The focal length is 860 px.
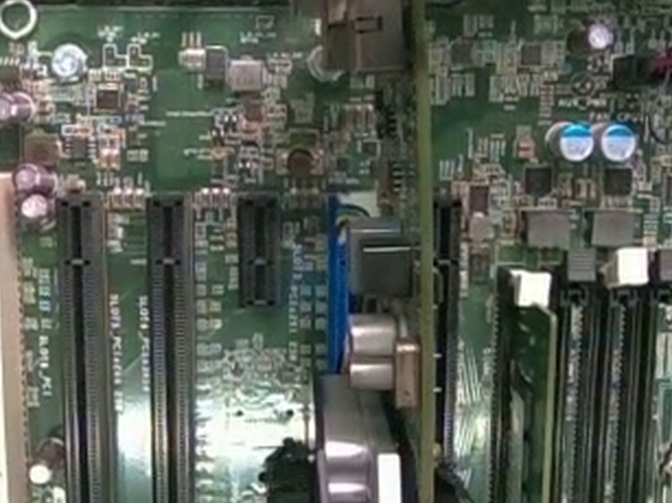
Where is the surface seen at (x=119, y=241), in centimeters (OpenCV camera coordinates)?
(-5.0, -0.2, 19.9)

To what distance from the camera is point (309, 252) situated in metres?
0.201

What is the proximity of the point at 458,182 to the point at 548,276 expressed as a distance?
0.102ft

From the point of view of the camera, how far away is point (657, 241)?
0.205 metres

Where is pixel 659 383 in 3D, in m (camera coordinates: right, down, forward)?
(0.078, 0.032, 0.210)

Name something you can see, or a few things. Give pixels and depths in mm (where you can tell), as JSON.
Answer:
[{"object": "gpu", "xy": [366, 403]}, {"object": "green motherboard", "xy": [160, 114], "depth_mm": 194}]

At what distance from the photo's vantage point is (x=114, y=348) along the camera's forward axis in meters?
0.202

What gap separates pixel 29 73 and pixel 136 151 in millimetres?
30

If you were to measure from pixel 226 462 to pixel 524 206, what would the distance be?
0.305 ft

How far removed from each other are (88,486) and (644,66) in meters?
0.158

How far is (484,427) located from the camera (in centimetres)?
20.9

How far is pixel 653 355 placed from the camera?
20.5 cm

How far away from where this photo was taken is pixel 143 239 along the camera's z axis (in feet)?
0.653

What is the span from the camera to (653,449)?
21.2 cm

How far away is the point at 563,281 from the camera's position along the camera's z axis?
0.189 m
